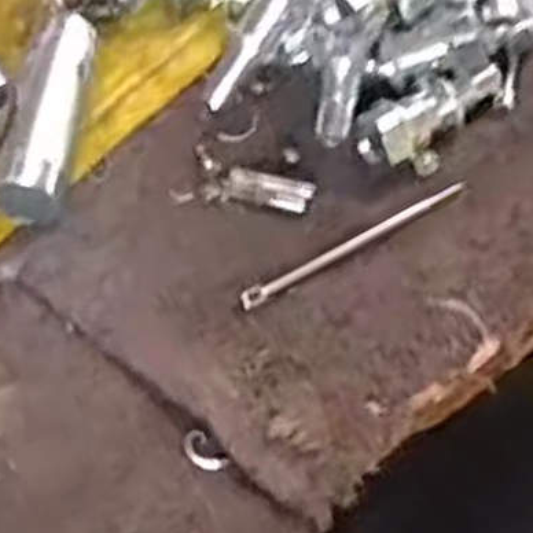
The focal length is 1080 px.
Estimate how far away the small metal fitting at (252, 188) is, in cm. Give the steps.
Edge pixels: (204, 180), (313, 199)
Real span ≈ 3.7 cm
Apparent span = √((313 − 204)² + (199 − 180)²) = 111 px
Distance = focal length × real span / apparent span = 1080 × 3.7 / 111 = 36.0 cm
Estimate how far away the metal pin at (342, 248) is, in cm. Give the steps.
Edge pixels: (240, 305), (462, 190)
Real span ≈ 8.1 cm
Apparent span = √((462 − 240)² + (305 − 190)²) = 250 px
Distance = focal length × real span / apparent span = 1080 × 8.1 / 250 = 35.0 cm
